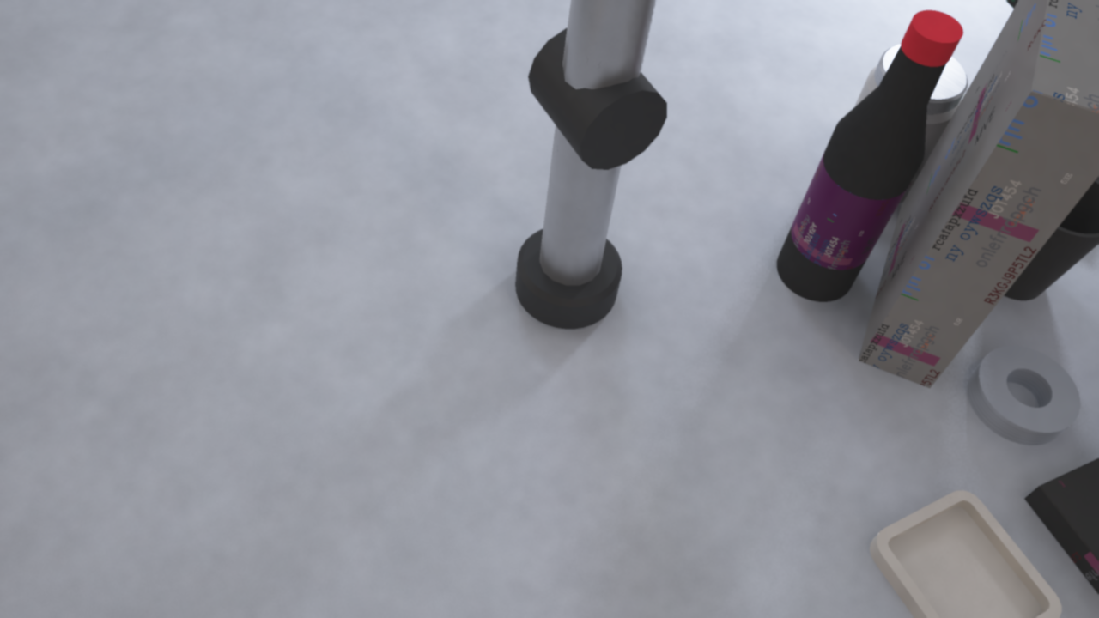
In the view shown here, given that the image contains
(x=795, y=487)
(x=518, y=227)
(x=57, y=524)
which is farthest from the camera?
(x=518, y=227)

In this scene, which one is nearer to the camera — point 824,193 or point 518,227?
point 824,193

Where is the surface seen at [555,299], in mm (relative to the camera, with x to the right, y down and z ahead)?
(4, -6, 658)

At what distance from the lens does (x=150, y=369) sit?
63.7 centimetres

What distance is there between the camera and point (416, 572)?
1.876ft

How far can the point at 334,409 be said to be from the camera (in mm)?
631

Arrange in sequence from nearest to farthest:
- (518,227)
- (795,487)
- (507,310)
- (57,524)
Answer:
(57,524) < (795,487) < (507,310) < (518,227)

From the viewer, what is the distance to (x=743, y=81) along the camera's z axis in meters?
0.860

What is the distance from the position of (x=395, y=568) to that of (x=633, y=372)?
0.694 ft

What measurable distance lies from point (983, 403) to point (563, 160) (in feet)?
1.129

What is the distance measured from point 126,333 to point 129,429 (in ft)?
0.251

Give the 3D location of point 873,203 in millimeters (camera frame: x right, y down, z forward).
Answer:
(215, -70, 628)

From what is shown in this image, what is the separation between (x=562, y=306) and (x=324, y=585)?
0.239 m

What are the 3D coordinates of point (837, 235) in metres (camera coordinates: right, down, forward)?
(0.200, -0.051, 0.659)

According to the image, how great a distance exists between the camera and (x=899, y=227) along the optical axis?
0.747m

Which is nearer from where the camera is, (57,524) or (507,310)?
(57,524)

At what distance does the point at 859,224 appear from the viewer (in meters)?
0.645

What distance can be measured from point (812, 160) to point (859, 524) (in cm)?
33.0

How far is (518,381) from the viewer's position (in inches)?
25.81

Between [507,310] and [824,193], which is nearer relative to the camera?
[824,193]

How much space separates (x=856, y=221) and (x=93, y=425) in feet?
1.709

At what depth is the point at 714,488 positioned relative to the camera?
2.035 feet

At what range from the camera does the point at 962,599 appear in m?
0.587
